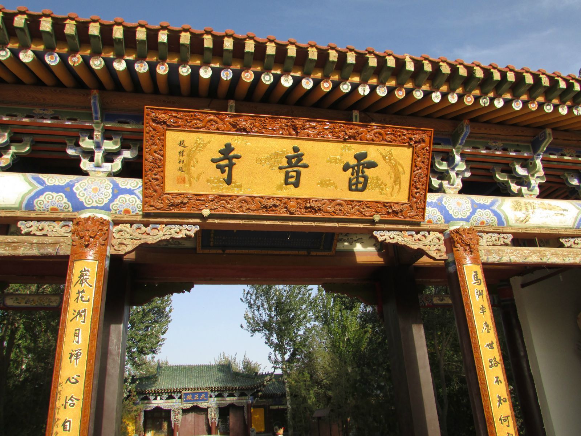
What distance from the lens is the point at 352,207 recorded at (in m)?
5.16

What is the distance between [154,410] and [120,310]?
2425 centimetres

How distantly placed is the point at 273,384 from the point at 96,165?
2631 cm

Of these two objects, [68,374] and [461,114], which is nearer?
[68,374]

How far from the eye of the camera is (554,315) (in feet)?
25.7

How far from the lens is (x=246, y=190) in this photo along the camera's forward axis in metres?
4.93

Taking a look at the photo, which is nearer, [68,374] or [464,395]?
[68,374]

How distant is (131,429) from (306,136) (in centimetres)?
2338

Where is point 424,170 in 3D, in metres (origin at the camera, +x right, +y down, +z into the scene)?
(1.67, -0.59, 5.41)

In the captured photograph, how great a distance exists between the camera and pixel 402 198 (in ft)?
17.4

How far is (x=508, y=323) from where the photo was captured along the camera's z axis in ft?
26.7

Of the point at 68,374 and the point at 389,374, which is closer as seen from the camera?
the point at 68,374

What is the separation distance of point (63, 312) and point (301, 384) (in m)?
15.0

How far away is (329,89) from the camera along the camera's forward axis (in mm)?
4949

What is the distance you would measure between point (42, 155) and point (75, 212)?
139 cm

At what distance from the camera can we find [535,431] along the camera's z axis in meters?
7.31

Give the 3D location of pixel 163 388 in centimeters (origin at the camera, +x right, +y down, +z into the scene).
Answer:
(-770, 1034, 2622)

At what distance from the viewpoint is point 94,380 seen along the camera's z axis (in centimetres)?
386

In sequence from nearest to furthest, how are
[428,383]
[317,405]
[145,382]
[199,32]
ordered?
[199,32] < [428,383] < [317,405] < [145,382]

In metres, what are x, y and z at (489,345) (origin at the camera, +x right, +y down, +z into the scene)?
(2.07, 1.32, 4.50)

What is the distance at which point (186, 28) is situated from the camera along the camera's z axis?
171 inches

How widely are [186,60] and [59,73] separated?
4.38 feet

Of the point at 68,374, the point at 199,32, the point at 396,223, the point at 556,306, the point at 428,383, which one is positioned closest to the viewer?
the point at 68,374
